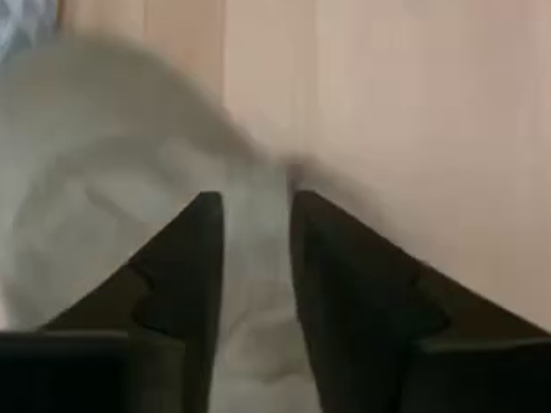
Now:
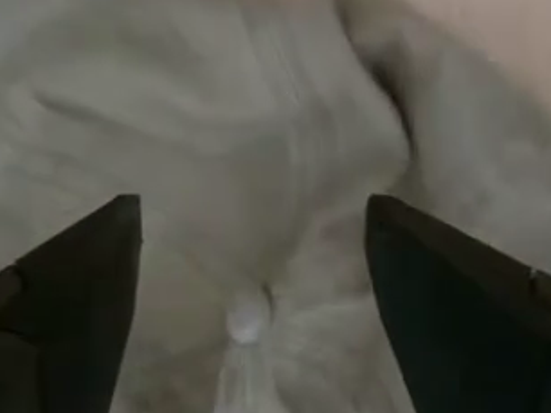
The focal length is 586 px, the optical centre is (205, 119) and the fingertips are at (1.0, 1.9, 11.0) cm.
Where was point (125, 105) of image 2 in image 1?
[138, 206]
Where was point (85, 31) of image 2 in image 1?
[127, 151]
